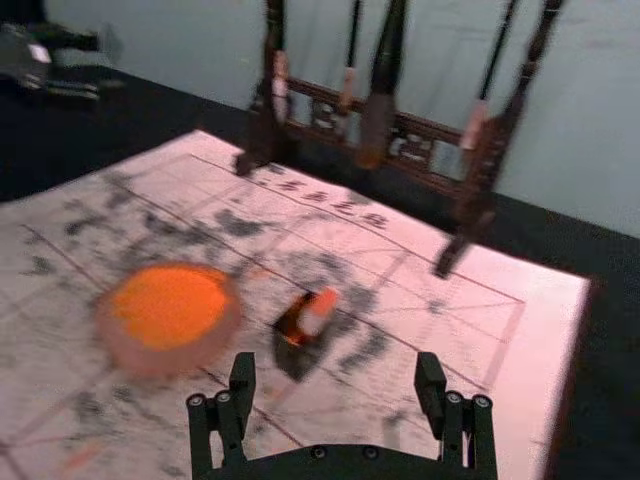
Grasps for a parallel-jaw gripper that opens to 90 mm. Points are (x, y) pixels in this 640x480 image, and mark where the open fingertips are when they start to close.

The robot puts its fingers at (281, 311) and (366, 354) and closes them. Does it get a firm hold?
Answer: Yes

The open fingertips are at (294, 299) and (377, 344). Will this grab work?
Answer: Yes

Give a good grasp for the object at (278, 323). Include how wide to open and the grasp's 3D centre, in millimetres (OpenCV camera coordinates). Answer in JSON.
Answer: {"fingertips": [[270, 318], [358, 371]], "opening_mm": 60, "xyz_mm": [-3, 57, 218]}

